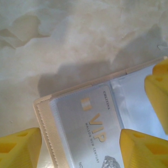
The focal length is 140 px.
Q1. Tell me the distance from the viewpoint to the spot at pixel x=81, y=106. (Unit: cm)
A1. It's roughly 12.7 cm from the lens.

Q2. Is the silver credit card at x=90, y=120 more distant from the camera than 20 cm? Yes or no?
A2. No.

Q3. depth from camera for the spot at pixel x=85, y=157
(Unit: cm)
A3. Its depth is about 12.4 cm.

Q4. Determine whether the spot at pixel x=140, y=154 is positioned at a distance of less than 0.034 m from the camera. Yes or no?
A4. No.

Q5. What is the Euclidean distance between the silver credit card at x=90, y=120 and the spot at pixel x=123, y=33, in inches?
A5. I get 4.1 in.

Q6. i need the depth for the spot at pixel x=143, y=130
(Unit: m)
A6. 0.145 m or so.

